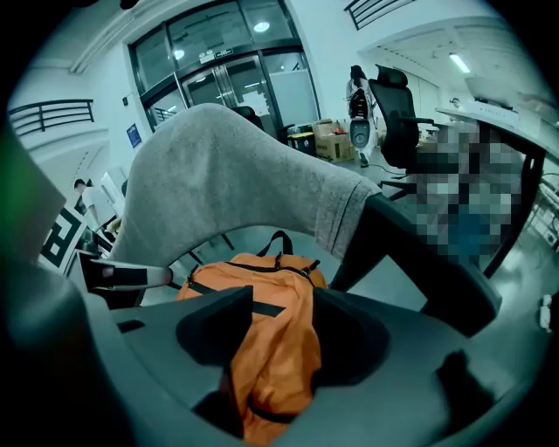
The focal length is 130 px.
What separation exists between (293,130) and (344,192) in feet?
10.125

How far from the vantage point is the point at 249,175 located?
202 mm

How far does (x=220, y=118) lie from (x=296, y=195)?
7.04 inches

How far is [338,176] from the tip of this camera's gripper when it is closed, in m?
0.112

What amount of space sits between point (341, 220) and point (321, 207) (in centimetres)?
2.7

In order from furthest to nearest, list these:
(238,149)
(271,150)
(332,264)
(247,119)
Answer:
(247,119), (332,264), (238,149), (271,150)

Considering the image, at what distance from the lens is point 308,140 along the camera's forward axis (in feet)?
7.670

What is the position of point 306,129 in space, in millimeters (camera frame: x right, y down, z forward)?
(482, -2054, 2502)

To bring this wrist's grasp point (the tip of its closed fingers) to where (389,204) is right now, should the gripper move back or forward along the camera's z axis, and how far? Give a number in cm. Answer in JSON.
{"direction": "back", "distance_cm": 2.8}

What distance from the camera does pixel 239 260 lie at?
266mm

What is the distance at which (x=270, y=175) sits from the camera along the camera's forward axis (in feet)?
0.598

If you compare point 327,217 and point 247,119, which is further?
point 247,119

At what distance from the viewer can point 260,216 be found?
0.792 feet

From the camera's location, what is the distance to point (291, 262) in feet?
0.729

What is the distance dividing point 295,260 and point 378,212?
166mm

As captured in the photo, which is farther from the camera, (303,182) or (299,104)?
(299,104)

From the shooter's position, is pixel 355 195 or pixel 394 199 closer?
pixel 355 195

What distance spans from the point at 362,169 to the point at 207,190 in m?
2.029

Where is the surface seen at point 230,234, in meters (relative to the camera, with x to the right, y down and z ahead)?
(-0.529, 0.104, 1.246)

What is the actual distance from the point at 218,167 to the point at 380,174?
1.912m

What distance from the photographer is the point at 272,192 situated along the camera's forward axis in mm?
198

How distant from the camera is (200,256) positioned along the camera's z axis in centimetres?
110.7

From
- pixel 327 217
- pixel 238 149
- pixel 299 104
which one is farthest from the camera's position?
pixel 299 104

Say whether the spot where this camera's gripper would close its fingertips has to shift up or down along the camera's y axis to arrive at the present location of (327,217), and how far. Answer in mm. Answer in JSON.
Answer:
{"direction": "up", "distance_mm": 60}

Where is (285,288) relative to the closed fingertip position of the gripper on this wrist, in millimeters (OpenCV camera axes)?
(9, 33, 59)

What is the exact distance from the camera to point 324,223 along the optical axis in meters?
0.148

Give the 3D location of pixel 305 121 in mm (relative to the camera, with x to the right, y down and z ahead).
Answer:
(458, -2199, 2412)
